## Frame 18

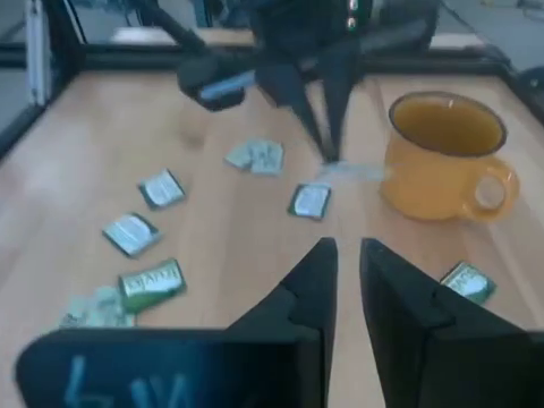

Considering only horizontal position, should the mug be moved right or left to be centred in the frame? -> left
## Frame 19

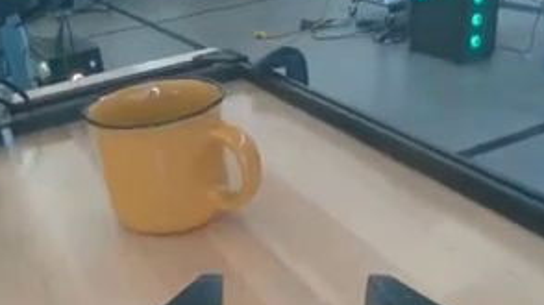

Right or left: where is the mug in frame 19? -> left
